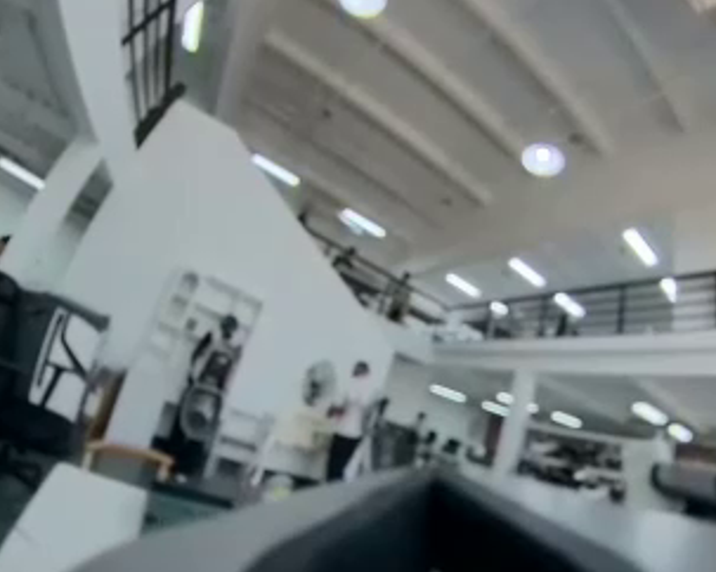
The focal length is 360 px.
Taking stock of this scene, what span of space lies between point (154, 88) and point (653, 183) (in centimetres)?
656.0

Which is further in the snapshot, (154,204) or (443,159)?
(443,159)

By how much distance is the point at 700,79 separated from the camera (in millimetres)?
2899

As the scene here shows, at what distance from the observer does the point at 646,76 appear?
3.489m

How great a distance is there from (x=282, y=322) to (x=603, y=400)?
20.503 feet

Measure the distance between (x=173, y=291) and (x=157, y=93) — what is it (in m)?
2.269

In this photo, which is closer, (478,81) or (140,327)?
(140,327)

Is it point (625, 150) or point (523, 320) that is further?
point (523, 320)

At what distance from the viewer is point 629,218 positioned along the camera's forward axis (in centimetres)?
421.4

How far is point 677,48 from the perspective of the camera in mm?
2794

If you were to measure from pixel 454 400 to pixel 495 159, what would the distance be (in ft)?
19.283

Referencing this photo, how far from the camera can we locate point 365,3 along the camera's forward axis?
3.286m

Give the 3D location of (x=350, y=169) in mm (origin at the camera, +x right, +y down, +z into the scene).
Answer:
(-209, -2707, 8083)

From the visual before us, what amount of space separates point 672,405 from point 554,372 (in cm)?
258.1

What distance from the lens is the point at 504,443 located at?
4.418m

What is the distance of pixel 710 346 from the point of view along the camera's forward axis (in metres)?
2.520

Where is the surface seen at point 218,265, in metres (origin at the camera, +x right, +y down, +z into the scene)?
(-1.538, -0.220, 3.897)

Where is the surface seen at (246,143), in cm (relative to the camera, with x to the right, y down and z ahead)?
(-273.8, -341.4, 829.6)

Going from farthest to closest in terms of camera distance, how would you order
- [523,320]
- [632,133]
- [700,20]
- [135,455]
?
[523,320], [632,133], [700,20], [135,455]

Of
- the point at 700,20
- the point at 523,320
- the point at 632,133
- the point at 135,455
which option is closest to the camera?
the point at 135,455

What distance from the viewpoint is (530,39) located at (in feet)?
12.905

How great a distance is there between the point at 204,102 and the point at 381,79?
3.161 metres

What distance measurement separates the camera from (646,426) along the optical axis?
649.0 centimetres
